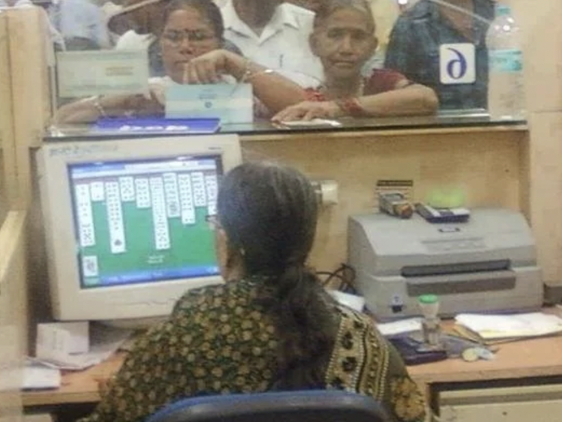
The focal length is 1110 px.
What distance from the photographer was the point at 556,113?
257 cm

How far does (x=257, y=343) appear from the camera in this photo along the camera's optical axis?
1.64 metres

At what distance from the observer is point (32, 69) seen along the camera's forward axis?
237cm

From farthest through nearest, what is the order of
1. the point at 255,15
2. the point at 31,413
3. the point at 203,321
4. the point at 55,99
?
1. the point at 255,15
2. the point at 55,99
3. the point at 31,413
4. the point at 203,321

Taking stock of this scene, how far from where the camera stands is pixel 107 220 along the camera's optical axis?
2.30m

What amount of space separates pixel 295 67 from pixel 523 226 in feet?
2.20

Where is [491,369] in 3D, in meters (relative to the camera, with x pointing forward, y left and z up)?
(2.15, -0.41, -0.31)

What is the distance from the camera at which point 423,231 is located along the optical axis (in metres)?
2.44

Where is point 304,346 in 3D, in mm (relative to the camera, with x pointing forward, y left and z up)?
(1632, -35, -200)

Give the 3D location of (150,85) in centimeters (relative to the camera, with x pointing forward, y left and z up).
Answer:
(253, 30, 29)

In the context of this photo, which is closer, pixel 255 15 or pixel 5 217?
pixel 5 217

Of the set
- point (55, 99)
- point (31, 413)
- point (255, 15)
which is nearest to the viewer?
point (31, 413)

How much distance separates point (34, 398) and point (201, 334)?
0.55 meters

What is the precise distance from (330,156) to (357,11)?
15.6 inches

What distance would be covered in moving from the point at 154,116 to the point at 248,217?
91 centimetres

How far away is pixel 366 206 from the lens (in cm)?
259

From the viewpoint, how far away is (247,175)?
1711 mm

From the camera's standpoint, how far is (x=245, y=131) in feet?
8.11

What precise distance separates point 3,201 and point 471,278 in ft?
3.31

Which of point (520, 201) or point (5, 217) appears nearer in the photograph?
point (5, 217)

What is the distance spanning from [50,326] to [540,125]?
1201 mm

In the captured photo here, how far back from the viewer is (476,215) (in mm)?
2524
